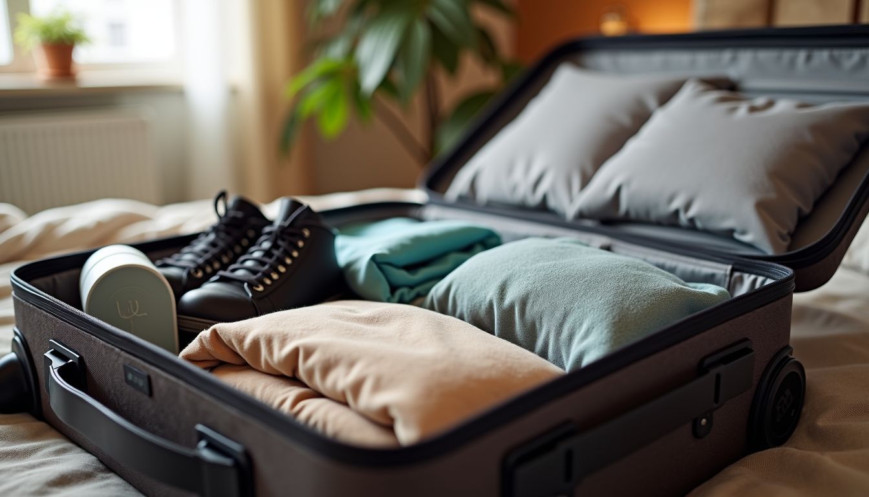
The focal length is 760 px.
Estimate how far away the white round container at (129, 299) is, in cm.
92.0
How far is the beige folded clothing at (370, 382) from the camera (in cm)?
67.8
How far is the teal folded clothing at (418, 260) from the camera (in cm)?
106.2
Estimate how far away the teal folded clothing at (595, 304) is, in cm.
83.8
